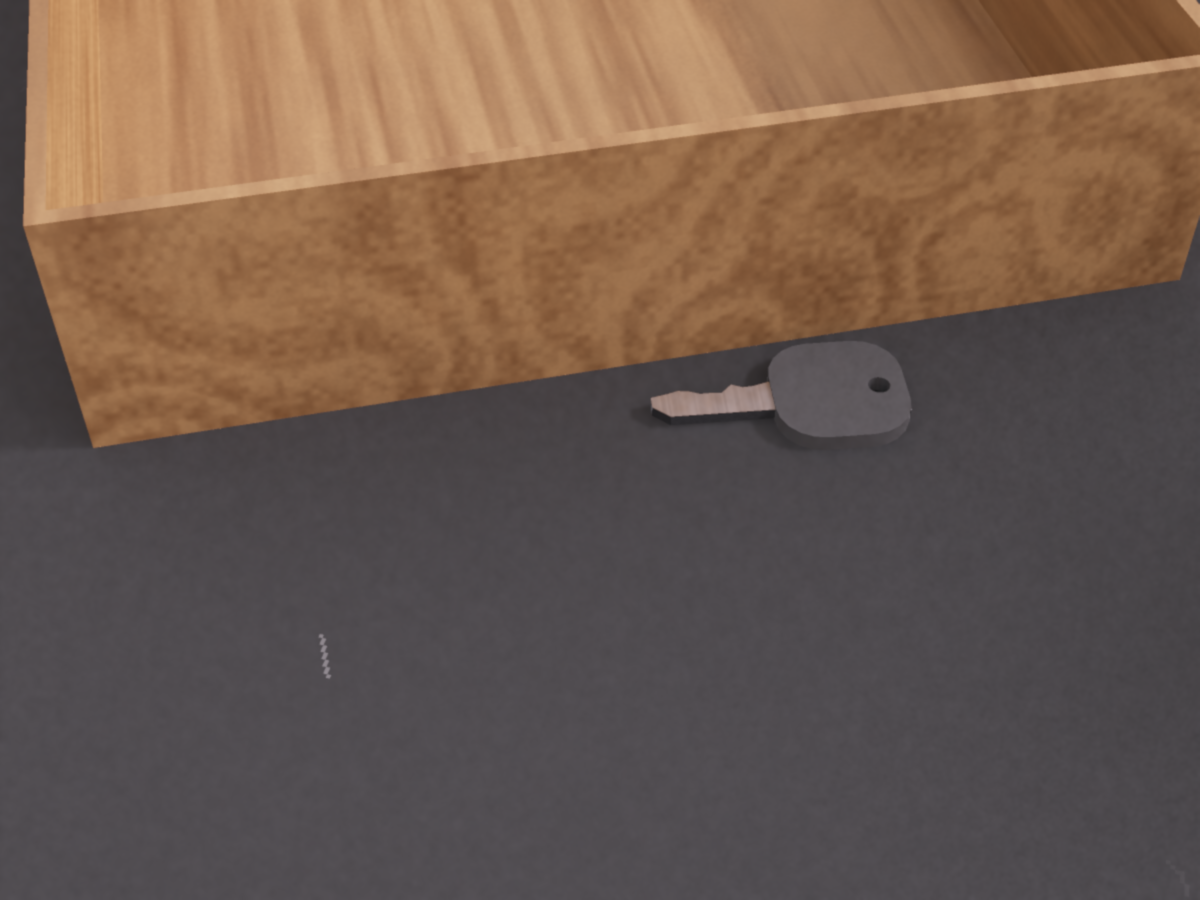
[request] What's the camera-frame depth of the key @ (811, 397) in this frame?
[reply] ~30.2 cm.
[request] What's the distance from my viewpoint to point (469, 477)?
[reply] ~29.3 cm.
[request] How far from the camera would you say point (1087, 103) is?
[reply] ~29.2 cm.
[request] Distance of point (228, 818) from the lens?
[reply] ~24.6 cm.
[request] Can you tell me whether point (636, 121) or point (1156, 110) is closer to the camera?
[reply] Point (1156, 110).
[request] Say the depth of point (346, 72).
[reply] ~37.4 cm.
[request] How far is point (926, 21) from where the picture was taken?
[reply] ~38.7 cm.
